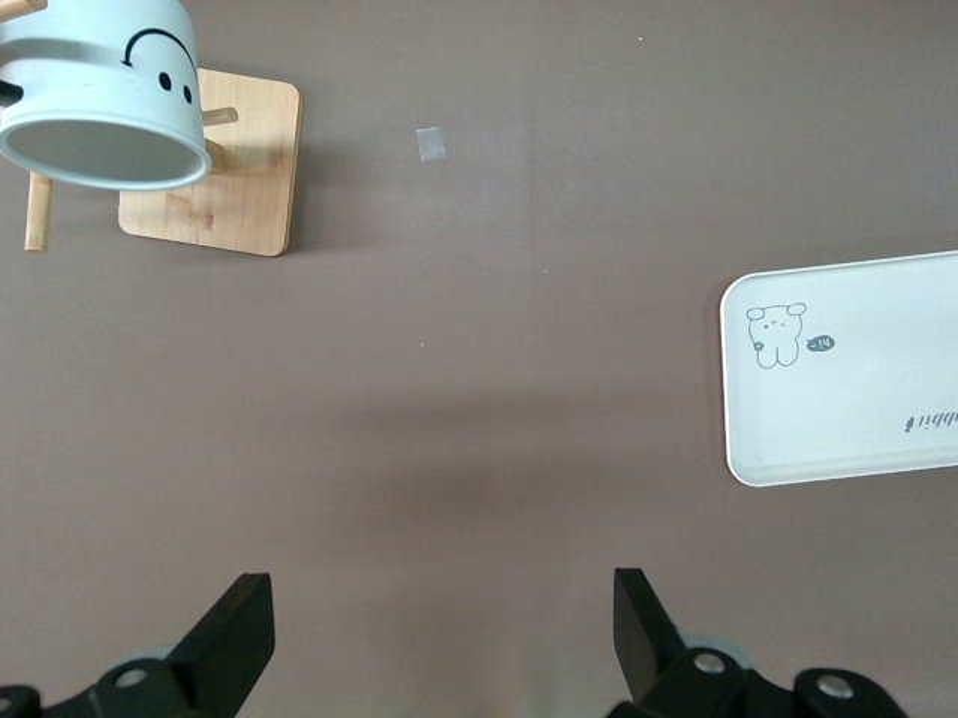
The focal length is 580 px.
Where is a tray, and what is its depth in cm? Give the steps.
Pixel: (840, 352)
Opposite edges: (832, 265), (854, 475)
Size in pixels = sqrt((854 - 832)^2 + (475 - 265)^2) = 211 px
True size: about 21.9 cm
Distance from the camera = focal length * true size / size in pixels = 580 * 21.9 / 211 = 60.2 cm
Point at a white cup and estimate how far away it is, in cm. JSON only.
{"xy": [98, 74], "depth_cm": 26.8}
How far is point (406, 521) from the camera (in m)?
0.608
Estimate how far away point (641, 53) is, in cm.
53.5
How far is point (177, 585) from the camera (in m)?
0.619
